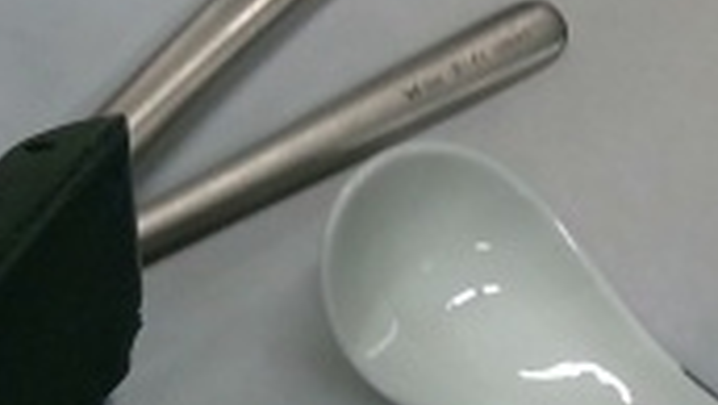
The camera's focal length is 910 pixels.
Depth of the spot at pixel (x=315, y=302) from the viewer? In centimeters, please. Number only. 16.1
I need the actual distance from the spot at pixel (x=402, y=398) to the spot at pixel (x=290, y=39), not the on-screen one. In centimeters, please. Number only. 6.8
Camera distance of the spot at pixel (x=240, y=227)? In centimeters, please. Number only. 16.1
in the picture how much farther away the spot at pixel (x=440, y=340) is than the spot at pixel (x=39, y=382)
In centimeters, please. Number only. 8.4
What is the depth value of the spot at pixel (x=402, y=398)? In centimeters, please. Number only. 15.3
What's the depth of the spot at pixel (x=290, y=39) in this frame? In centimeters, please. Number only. 17.0
